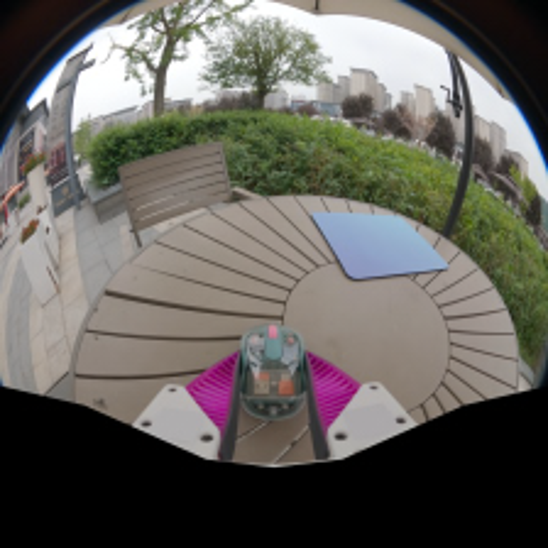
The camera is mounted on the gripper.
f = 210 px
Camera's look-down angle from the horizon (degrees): 42
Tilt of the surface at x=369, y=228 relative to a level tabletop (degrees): 0
